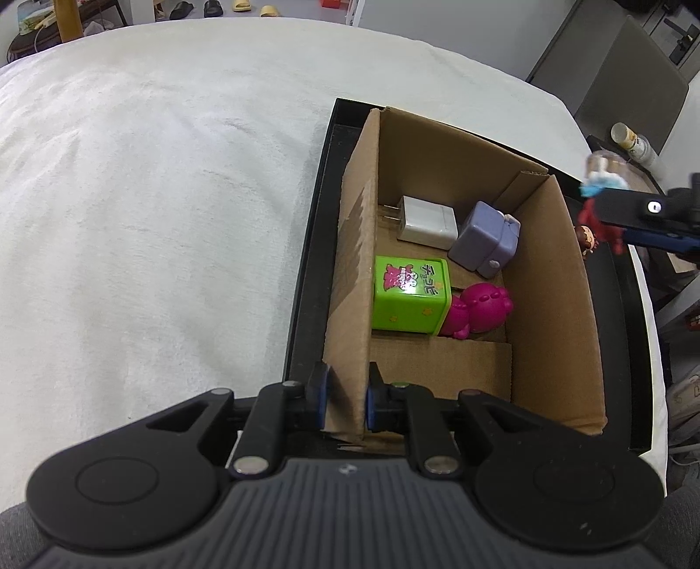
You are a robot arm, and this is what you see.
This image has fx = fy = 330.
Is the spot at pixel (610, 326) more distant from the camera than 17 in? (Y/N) N
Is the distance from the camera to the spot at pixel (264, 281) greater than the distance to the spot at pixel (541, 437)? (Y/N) Y
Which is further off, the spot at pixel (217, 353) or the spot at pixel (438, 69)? the spot at pixel (438, 69)
